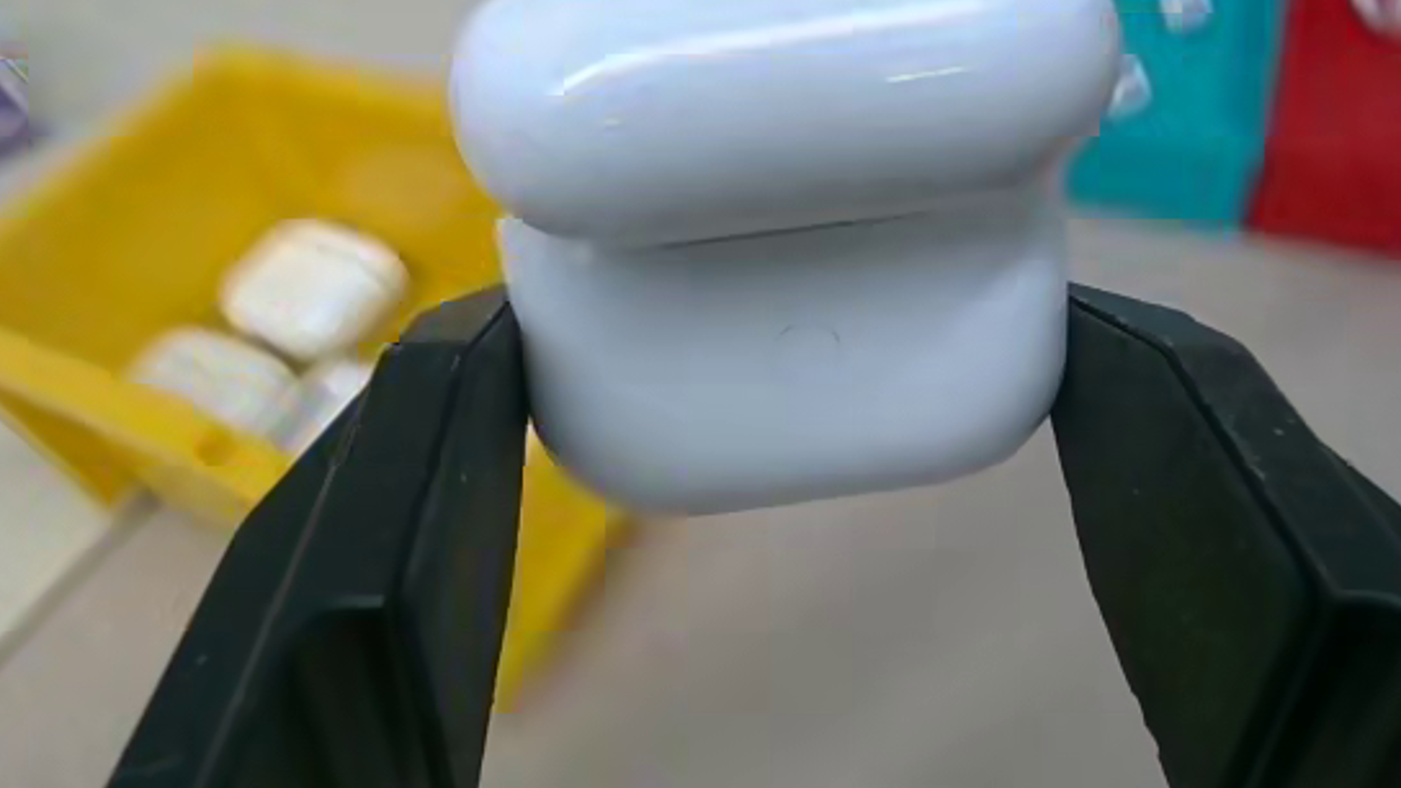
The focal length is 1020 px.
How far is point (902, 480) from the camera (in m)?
0.093
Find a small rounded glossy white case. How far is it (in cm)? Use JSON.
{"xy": [776, 163], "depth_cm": 7.5}
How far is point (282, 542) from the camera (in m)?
0.064
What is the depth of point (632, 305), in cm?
8.8
